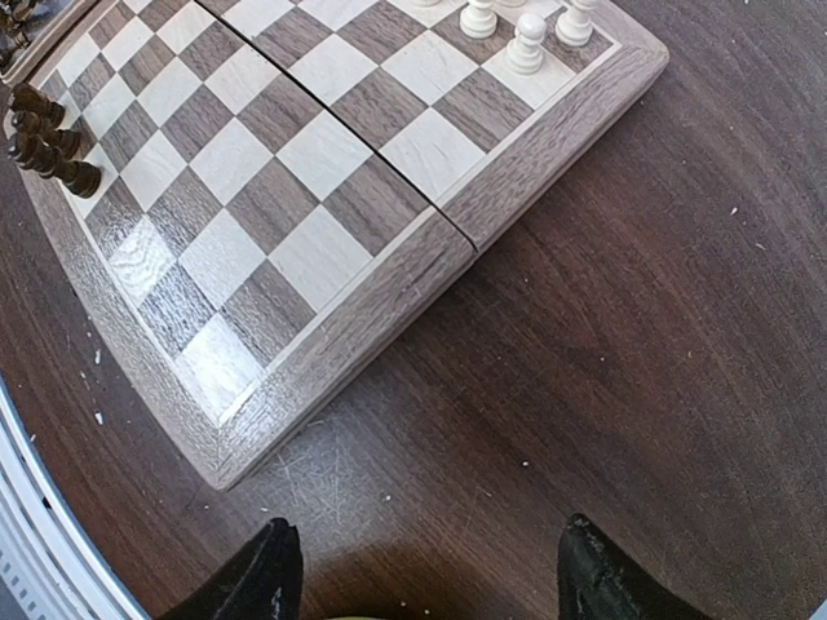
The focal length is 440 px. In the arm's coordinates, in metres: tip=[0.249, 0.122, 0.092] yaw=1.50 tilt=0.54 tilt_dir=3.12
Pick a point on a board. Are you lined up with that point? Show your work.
Board: pixel (305, 158)
Going straight down, the gripper lands at: (432, 463)
Offset right in the image ≈ -0.047 m
Offset up in the image ≈ 0.123 m
Image right, in the arm's axes = (cos(yaw), sin(yaw)) = (cos(1.50), sin(1.50)) = (0.071, 0.997)
Image up, in the arm's axes = (-sin(yaw), cos(yaw)) = (-0.997, 0.071)
Move = offset right × image right + offset up × image up = -0.047 × (0.071, 0.997) + 0.123 × (-0.997, 0.071) = (-0.126, -0.038) m
New position = tip + move = (0.249, 0.122) + (-0.126, -0.038) = (0.123, 0.084) m
Length of the move = √((-0.126)² + (-0.038)²) = 0.132 m
Lined up (within 0.02 m)? 0.132 ≥ 0.02, so no
